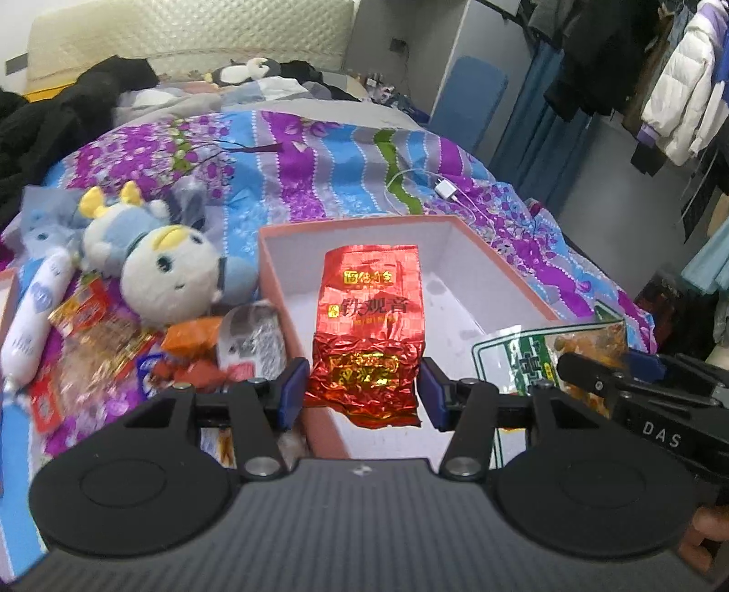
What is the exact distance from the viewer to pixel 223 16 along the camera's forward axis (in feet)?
4.005

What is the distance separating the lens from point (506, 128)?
2165 mm

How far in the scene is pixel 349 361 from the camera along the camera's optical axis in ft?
0.495

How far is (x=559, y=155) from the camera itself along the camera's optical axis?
75.10 inches

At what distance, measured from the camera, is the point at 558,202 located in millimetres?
2122

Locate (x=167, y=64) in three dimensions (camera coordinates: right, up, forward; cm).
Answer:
(-100.8, 113.7, 125.2)

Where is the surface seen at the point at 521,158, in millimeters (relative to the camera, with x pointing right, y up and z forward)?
(1145, 925, 2169)

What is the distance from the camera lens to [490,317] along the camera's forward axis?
48.5 cm

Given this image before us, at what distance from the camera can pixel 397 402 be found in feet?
0.465

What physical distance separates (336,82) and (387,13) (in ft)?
2.542

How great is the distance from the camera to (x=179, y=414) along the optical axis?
0.248ft

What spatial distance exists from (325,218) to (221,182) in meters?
0.213

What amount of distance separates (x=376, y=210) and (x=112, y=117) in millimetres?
742

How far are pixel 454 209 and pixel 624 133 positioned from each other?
70.53 inches

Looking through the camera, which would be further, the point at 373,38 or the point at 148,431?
the point at 373,38

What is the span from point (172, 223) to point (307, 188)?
309 mm

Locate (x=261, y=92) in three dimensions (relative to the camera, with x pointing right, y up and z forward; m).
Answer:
(-0.383, 0.725, 1.091)

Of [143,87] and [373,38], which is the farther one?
[373,38]

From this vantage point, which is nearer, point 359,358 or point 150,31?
point 359,358

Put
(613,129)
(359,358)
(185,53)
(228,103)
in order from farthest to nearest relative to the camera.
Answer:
1. (613,129)
2. (185,53)
3. (228,103)
4. (359,358)

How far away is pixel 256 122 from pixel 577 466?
738 mm

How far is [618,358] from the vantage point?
0.591 ft

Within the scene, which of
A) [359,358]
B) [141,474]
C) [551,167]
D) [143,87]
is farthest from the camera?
[551,167]
